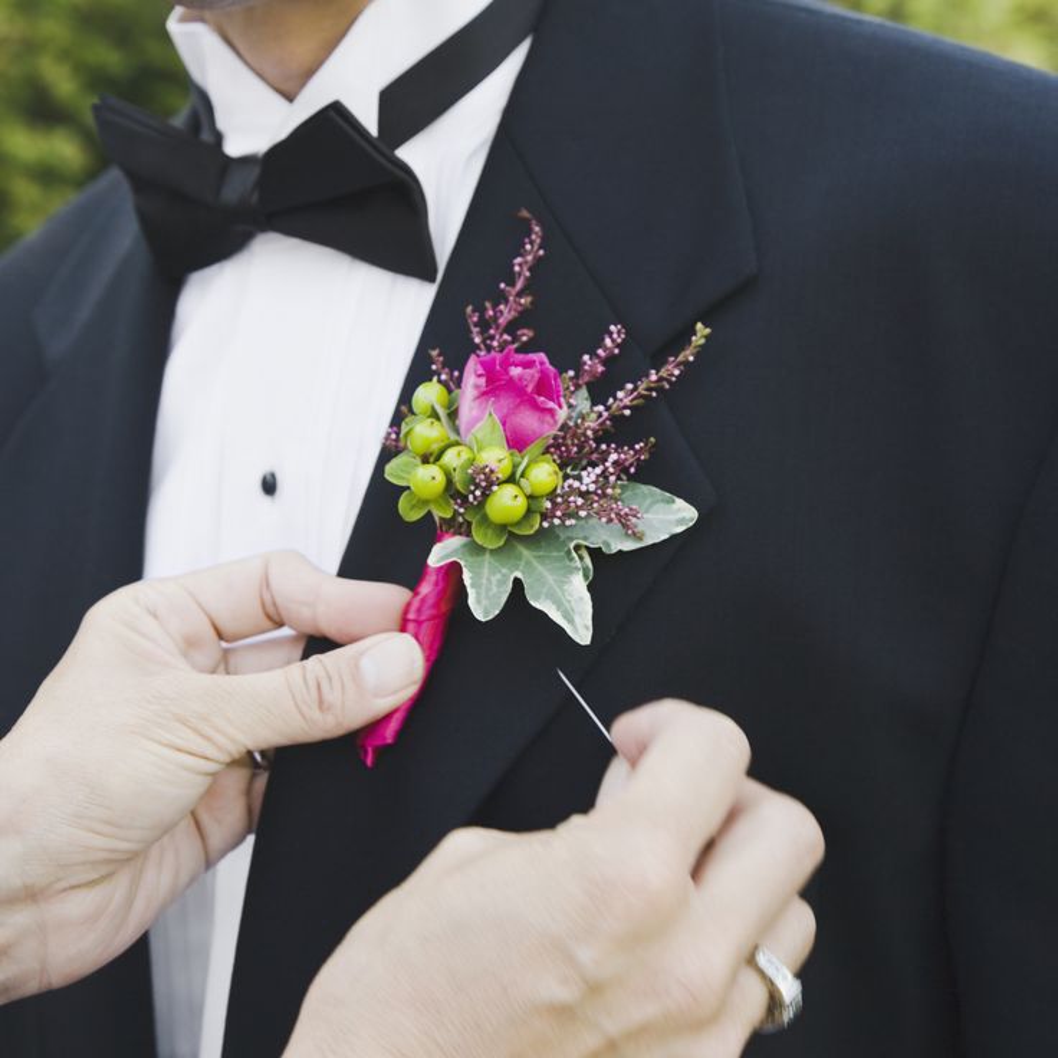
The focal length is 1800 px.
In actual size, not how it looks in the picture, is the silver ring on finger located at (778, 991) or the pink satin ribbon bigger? the pink satin ribbon
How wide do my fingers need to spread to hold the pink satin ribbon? 1.1 centimetres
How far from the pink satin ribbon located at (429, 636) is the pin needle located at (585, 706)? 4.8 centimetres
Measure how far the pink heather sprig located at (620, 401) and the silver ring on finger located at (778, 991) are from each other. 15.6 centimetres
